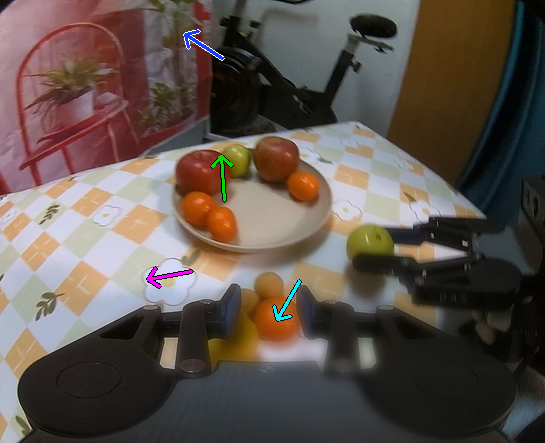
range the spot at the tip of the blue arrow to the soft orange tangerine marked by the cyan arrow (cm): 114
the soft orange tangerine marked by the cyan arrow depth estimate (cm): 19
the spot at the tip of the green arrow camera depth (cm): 30
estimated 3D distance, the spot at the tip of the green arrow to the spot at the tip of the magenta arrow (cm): 17
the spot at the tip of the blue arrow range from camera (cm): 80
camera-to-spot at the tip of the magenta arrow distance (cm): 23
